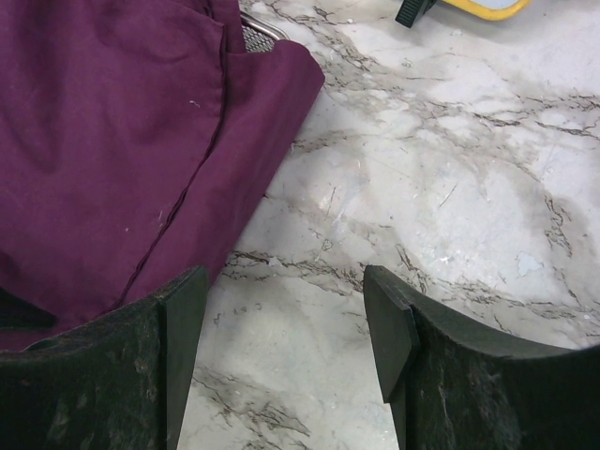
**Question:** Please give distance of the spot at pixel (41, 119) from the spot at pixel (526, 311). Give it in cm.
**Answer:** 39.2 centimeters.

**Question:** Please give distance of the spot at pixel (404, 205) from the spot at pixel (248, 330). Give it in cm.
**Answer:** 15.1 centimeters.

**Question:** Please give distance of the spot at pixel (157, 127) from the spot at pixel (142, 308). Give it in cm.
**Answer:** 20.8 centimeters.

